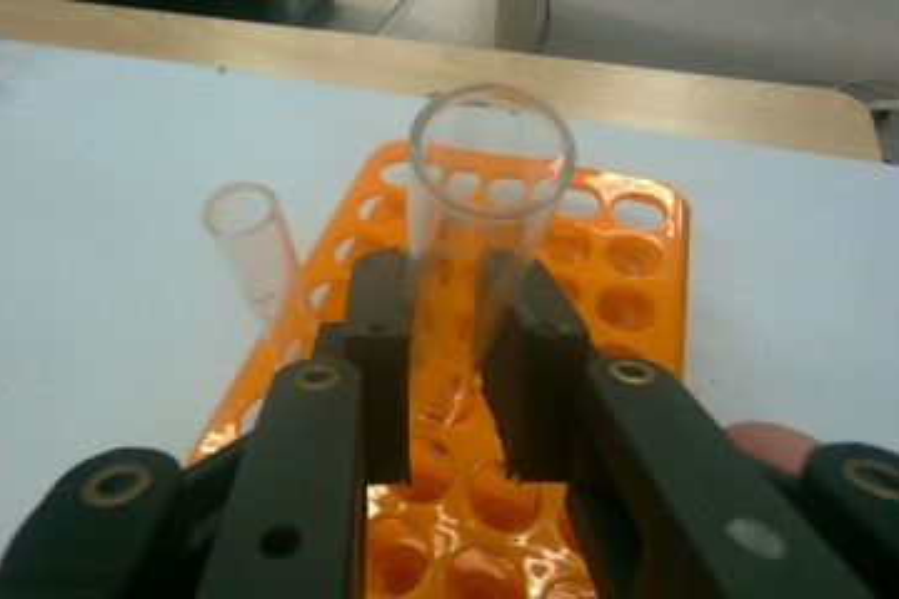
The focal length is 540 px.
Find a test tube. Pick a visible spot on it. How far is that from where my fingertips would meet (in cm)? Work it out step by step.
Where the fingertips would meet: at (446, 340), depth ≈ 11.2 cm
Test tube: at (243, 220), depth ≈ 10.9 cm
Forward = object depth − fingertip depth = 10.9 − 11.2 = -0.3 cm
Right of the fingertips ≈ -4.1 cm
Down from the fingertips ≈ -2.4 cm
Total distance = √(forward² + right² + down²) = √((-0.3)² + (-4.1)² + (-2.4)²) = 4.8 cm
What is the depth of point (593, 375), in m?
0.076
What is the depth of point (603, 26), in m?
1.723
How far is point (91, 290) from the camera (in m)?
0.253
